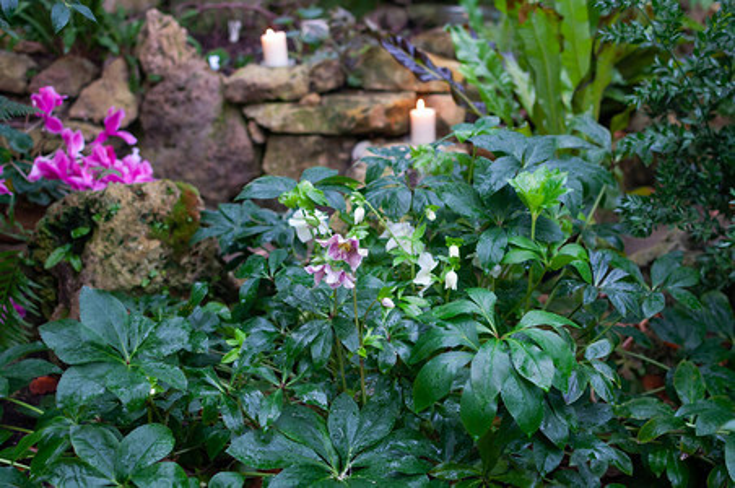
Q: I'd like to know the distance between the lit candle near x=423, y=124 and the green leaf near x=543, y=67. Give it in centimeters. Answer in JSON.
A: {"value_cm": 29}
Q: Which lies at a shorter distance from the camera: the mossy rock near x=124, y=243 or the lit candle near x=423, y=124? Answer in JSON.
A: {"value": "mossy rock"}
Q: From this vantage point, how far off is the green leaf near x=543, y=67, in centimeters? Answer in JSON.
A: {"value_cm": 215}
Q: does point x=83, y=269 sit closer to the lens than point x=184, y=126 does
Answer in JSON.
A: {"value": true}
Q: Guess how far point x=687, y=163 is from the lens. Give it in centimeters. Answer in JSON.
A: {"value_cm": 169}
